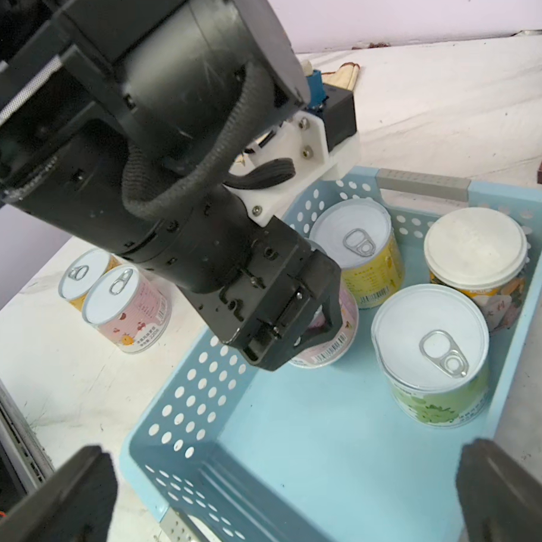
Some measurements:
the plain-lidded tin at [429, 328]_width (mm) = 69
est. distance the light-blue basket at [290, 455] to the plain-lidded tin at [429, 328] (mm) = 147
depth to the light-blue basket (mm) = 318
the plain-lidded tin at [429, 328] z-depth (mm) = 274
